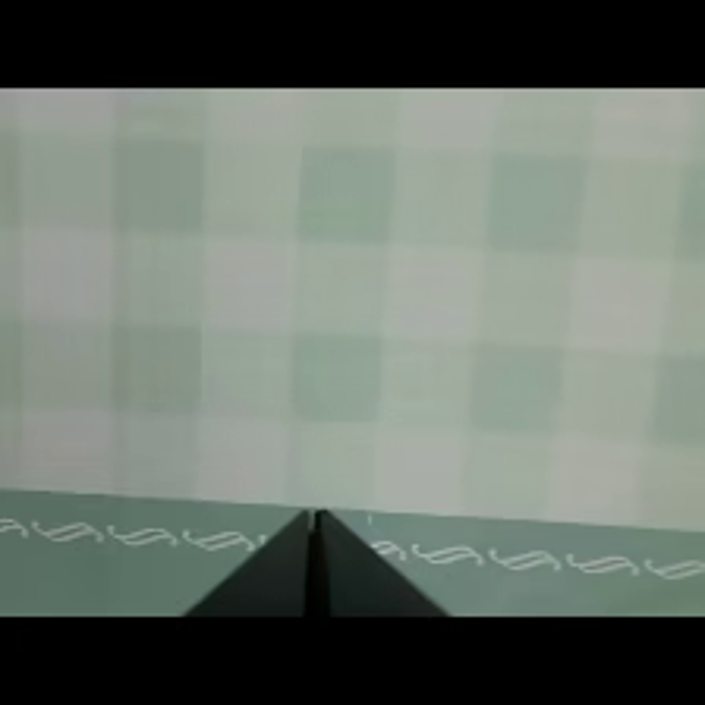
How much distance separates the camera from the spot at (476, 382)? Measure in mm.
It's 327 millimeters away.
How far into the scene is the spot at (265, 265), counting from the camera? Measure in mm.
Maybe 324 millimeters.
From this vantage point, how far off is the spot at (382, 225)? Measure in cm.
I'd say 31.9 centimeters.
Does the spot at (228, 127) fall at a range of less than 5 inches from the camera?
Nope
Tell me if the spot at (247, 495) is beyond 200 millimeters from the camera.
Yep
